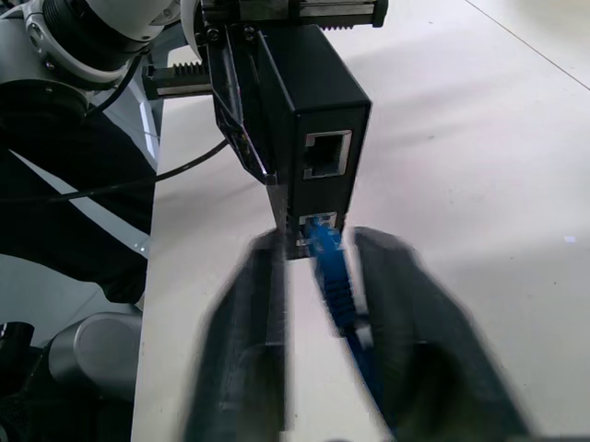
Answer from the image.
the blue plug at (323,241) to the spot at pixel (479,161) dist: 9.0 inches.
